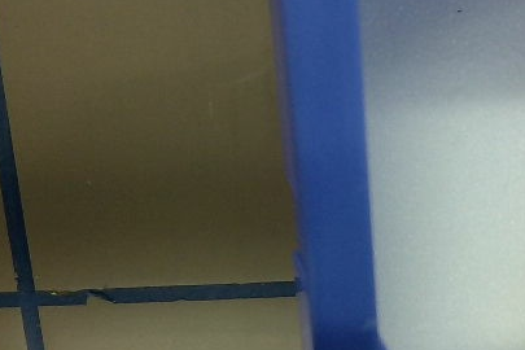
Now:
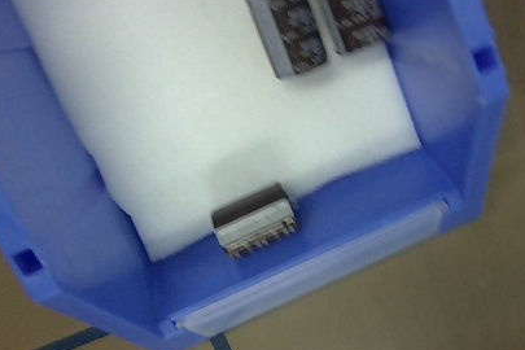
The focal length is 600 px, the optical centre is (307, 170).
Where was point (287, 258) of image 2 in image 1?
out of view
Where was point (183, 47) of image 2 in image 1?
out of view
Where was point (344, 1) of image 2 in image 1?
out of view
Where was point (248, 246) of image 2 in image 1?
out of view
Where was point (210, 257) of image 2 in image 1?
out of view
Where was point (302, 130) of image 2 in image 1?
out of view
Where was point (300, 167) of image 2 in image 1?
out of view
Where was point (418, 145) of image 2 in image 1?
out of view
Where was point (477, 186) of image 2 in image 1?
out of view
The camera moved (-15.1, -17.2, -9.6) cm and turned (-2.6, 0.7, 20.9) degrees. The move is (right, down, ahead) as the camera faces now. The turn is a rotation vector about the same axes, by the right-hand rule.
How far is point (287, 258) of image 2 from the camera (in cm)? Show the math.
Match in image 1: out of view, so can't triangulate
Depth by eye ~ 31.7 cm
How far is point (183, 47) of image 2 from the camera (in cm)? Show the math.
Match in image 1: out of view, so can't triangulate
Depth by eye ~ 32.2 cm
